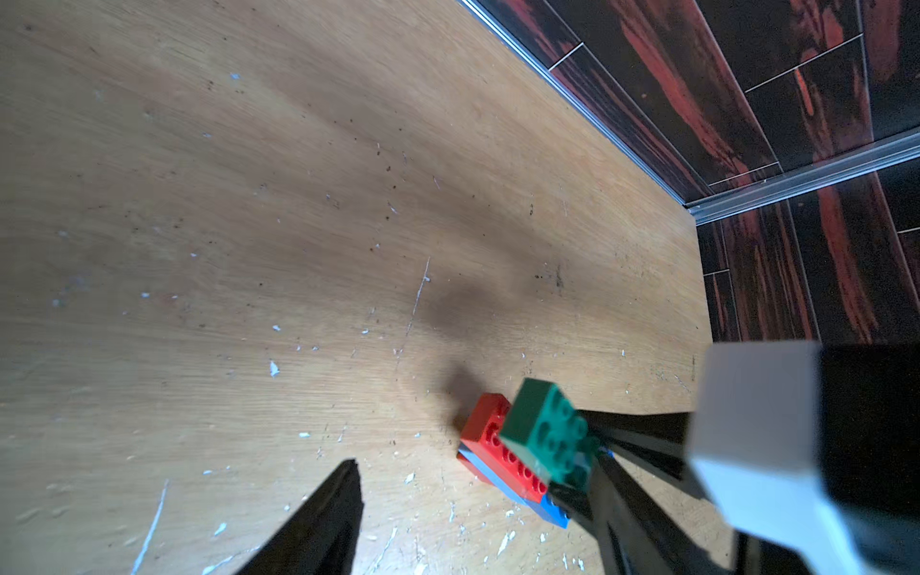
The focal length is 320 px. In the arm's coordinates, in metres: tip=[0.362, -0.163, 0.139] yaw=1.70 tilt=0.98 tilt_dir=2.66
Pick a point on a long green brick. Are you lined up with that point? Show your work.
Long green brick: at (543, 428)
Spot straight below the gripper: (328, 433)
Offset right in the picture ≈ 0.062 m
Offset up in the picture ≈ 0.006 m
Picture right, in the arm's axes = (cos(yaw), sin(yaw)) = (cos(1.70), sin(1.70)) = (-0.129, 0.992)
Picture up, in the arm's axes = (-sin(yaw), cos(yaw)) = (-0.992, -0.129)
Move = offset right × picture right + offset up × picture up = 0.062 × (-0.129, 0.992) + 0.006 × (-0.992, -0.129) = (-0.014, 0.061) m
Goal = tip + move = (0.362, -0.163) + (-0.014, 0.061) = (0.348, -0.102) m
Distance to move = √((-0.014)² + 0.061²) = 0.063 m
Lined up (within 0.02 m)? 0.063 ≥ 0.02, so no
